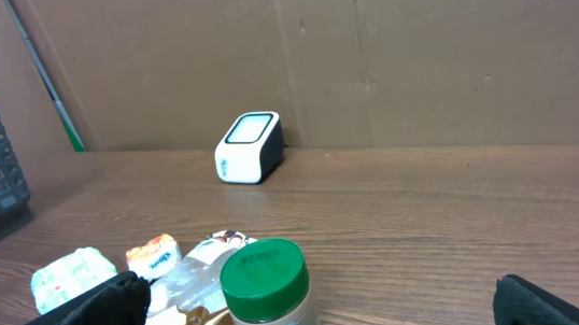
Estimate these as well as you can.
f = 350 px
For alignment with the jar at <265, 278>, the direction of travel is left.
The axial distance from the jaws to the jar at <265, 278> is 12.5 centimetres.
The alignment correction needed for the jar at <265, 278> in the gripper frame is 4.7 centimetres to the left and 11.1 centimetres down.
